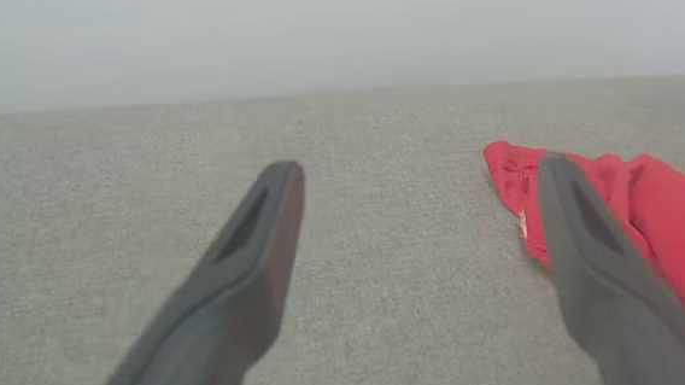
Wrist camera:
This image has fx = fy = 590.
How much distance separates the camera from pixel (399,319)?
11.0 inches
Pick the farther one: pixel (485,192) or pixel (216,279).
pixel (485,192)
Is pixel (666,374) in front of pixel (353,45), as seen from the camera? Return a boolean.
true
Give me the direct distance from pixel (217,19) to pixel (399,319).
16.7 inches
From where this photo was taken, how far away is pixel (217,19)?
23.7 inches
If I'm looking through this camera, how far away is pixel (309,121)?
17.1 inches
